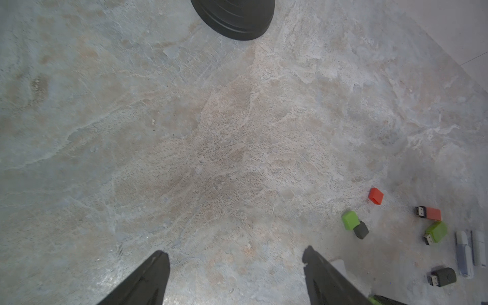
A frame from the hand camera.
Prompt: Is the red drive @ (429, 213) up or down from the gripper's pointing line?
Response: You'd move down.

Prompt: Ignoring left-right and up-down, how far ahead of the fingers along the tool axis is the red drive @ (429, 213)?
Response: Close to 13.6 cm.

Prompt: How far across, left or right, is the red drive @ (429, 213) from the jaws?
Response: My estimate is 29.6 cm to the right.

